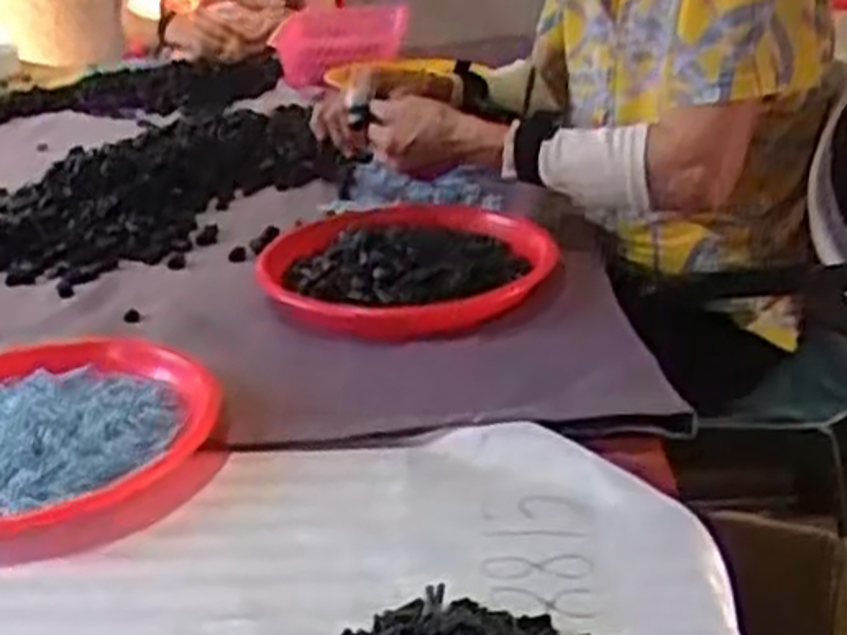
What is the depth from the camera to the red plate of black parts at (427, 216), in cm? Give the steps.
Edges: (254, 267), (557, 267)
Physical size across the view ≈ 23.4 cm
Size in the image = 557 - 254 = 303 px
Focal length ≈ 1110 px
Depth = focal length × physical size / size in the image = 1110 × 23.4 / 303 = 85.7 cm
